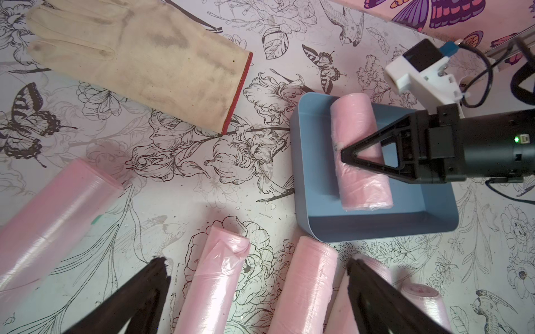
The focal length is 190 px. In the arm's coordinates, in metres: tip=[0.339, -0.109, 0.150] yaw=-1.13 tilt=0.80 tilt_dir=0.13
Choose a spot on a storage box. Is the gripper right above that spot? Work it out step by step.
Storage box: at (318, 179)
Where the gripper would land: (230, 247)
Offset right in the image ≈ 0.133 m
Offset up in the image ≈ 0.076 m
Image right, in the arm's axes = (cos(yaw), sin(yaw)) = (cos(-1.13), sin(-1.13)) = (0.427, -0.904)
Image up, in the arm's axes = (-sin(yaw), cos(yaw)) = (0.904, 0.427)
Move = offset right × image right + offset up × image up = 0.133 × (0.427, -0.904) + 0.076 × (0.904, 0.427) = (0.125, -0.088) m
Goal = tip + move = (0.339, -0.109) + (0.125, -0.088) = (0.464, -0.197) m
Distance to move = √(0.125² + (-0.088)²) = 0.153 m
Lined up (within 0.02 m)? 0.153 ≥ 0.02, so no
